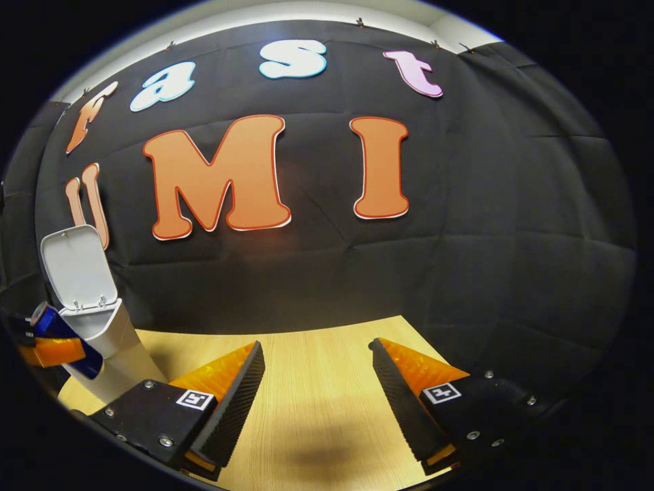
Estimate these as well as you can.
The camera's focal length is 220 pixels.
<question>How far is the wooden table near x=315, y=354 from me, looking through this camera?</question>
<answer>0.525 m.</answer>
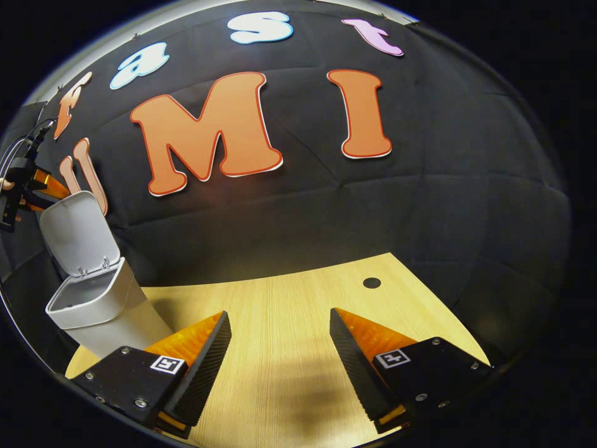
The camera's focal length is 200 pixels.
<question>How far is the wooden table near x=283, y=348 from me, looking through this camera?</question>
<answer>0.364 m.</answer>
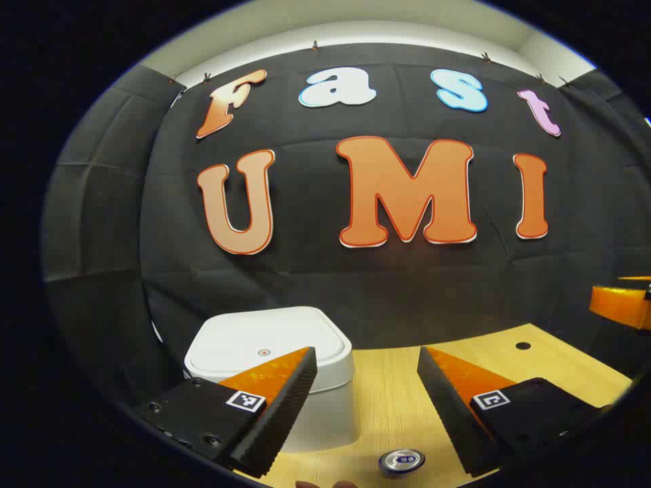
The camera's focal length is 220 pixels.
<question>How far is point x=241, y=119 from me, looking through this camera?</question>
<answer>0.577 m.</answer>
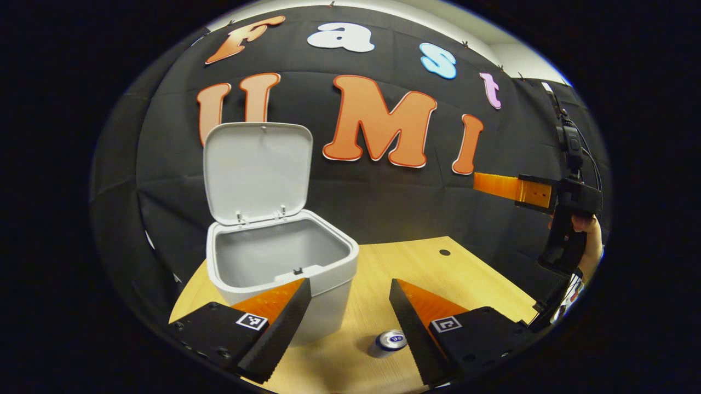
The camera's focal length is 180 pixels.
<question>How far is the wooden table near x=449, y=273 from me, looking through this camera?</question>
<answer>0.561 m.</answer>
